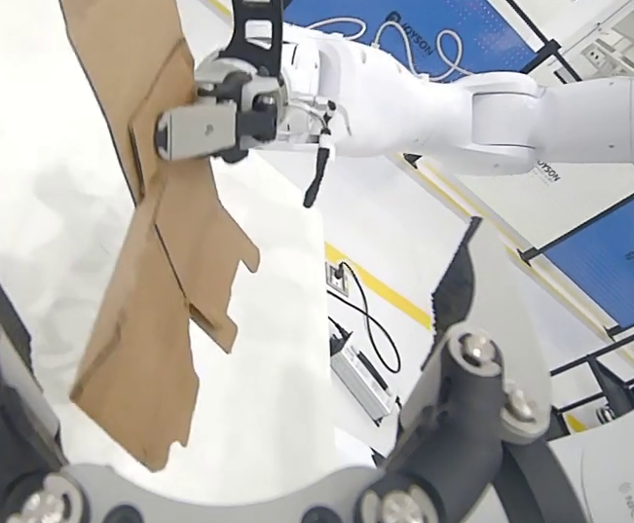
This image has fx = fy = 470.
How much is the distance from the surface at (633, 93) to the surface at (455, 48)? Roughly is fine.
It comes to 2820 millimeters.
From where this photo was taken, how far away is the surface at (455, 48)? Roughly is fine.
Its depth is about 2977 millimeters.
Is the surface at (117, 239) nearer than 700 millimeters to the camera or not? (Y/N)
Y.
